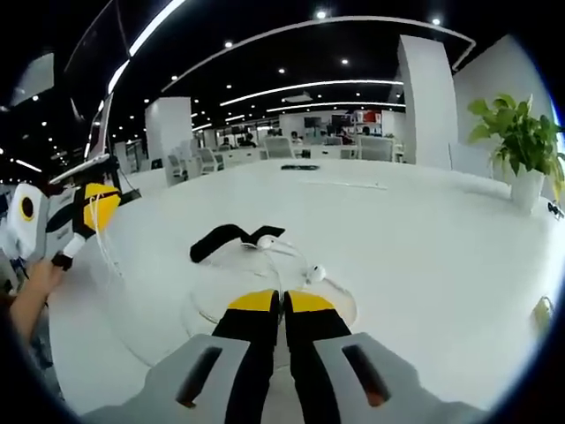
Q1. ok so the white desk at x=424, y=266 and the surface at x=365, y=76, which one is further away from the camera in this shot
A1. The surface at x=365, y=76.

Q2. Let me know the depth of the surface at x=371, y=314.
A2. The depth is 0.110 meters.

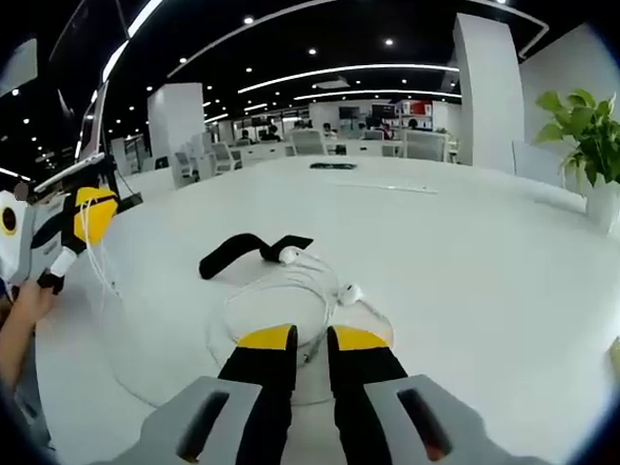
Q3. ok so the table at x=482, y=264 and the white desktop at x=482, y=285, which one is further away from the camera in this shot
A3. The table.

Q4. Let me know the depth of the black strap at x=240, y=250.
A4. The depth is 0.193 meters.

